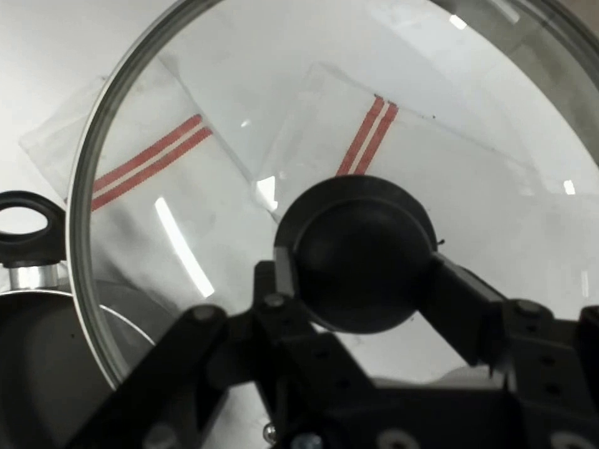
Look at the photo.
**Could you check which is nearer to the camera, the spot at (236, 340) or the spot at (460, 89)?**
spot at (236, 340)

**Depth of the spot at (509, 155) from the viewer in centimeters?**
46.2

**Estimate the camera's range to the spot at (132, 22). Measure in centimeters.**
43.5

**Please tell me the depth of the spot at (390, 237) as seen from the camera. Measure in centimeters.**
15.4

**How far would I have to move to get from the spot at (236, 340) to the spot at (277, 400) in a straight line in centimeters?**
1.8

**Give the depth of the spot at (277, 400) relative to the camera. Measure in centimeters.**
10.9

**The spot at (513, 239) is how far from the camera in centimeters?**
46.3

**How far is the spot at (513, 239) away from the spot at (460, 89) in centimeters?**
15.6

